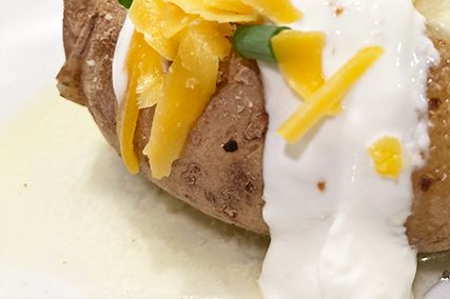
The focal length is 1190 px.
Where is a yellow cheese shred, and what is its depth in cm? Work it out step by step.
Position in the image: (183, 94)
Opposite edges: (152, 176), (211, 24)
Apparent size = √((211 - 152)² + (176 - 24)²) = 163 px
Real size ≈ 3.4 cm
Distance from the camera = focal length × real size / apparent size = 1190 × 3.4 / 163 = 24.8 cm
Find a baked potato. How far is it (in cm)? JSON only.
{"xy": [235, 137], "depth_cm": 25.0}
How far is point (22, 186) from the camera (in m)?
0.296
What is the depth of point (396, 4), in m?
0.246
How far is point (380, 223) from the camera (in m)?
0.245
